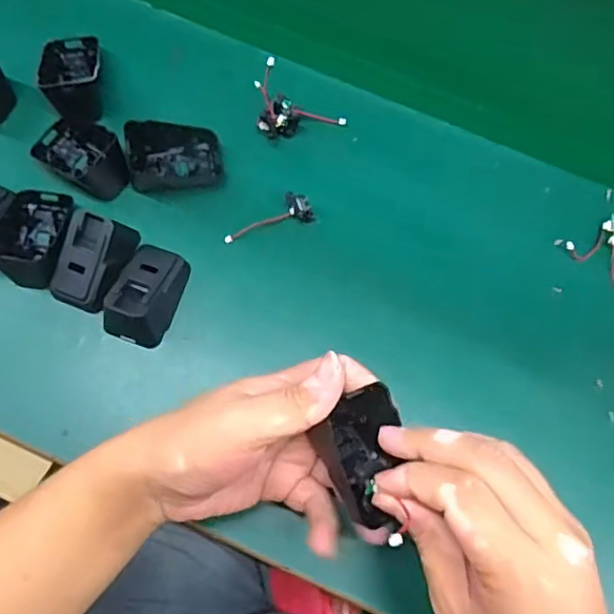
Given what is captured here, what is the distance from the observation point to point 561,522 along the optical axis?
271 millimetres

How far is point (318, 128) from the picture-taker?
1.552ft

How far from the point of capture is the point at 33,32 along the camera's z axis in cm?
48.0

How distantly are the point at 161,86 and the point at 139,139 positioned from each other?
0.232ft

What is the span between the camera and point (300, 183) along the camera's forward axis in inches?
18.29

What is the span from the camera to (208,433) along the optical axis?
1.009 feet

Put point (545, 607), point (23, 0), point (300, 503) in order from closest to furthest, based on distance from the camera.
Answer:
point (545, 607) < point (300, 503) < point (23, 0)

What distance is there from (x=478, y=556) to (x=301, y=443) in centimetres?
12.5

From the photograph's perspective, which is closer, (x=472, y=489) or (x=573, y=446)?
(x=472, y=489)

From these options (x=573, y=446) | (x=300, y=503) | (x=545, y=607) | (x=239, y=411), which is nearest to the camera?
(x=545, y=607)

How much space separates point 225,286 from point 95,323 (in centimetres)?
9.6

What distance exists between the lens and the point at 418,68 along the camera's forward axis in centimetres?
57.4

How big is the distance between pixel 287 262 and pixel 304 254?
0.014 metres

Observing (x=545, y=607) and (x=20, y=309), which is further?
(x=20, y=309)

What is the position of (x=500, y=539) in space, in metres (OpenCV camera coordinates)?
(0.082, 0.098, 0.259)

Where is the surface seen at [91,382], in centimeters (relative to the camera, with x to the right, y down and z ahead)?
(-15.0, 5.2, 42.3)

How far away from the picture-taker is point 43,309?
0.433 m

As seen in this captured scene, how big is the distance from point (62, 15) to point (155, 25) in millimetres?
72

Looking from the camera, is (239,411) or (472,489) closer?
(472,489)

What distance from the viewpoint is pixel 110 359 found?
0.428 m

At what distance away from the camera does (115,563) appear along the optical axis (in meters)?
0.344

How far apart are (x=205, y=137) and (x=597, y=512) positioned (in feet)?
1.260

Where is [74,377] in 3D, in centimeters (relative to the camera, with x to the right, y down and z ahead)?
(-16.2, 4.9, 42.3)
